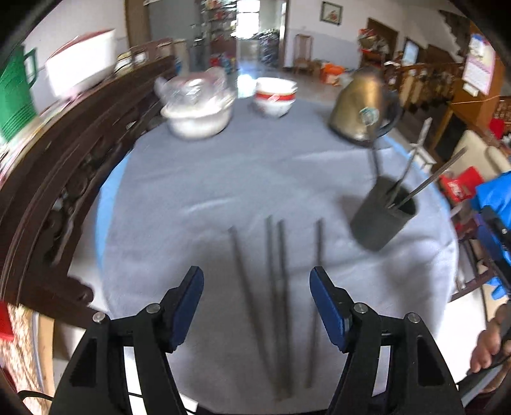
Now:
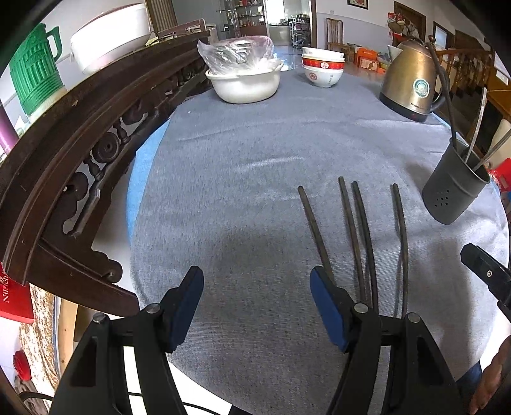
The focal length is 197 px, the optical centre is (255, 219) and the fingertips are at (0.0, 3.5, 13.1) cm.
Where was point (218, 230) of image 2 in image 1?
[167, 266]
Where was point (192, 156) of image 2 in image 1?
[147, 196]
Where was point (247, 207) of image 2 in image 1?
[190, 246]
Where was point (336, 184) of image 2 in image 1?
[263, 224]
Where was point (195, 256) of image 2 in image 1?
[152, 286]
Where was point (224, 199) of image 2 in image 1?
[171, 238]
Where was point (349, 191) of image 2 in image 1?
[274, 230]
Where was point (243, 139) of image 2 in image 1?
[190, 179]
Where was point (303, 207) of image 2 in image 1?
[232, 246]
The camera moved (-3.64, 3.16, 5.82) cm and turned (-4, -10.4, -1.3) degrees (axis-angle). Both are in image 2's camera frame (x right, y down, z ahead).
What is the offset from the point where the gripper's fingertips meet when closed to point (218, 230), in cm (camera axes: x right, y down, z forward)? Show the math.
Match in image 1: (167, 266)
Lens distortion: too large to triangulate
Depth by eye ≈ 21.6 cm
Right of the camera = (x - centre x) · depth / focal length = (218 - 255) · 21.6 / 197 = -4.1 cm
Down from the camera = (y - centre y) · depth / focal length = (230 - 219) · 21.6 / 197 = 1.2 cm
Offset = (right, down, depth) - fingertips = (-4.1, 1.2, 21.6) - (0.0, 3.5, 13.1) = (-4.1, -2.3, 8.5) cm
Is that point where the fingertips would close? no
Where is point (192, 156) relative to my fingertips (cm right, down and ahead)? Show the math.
Match in image 1: (147, 196)
Lens distortion: too large to triangulate
Depth by eye ≈ 29.7 cm
Right of the camera ≈ -10.2 cm
Down from the camera ≈ -10.2 cm
Offset = (right, down, depth) - fingertips = (-10.2, -10.2, 29.7) - (0.0, 3.5, 13.1) = (-10.2, -13.7, 16.6) cm
Is that point where the fingertips would close? no
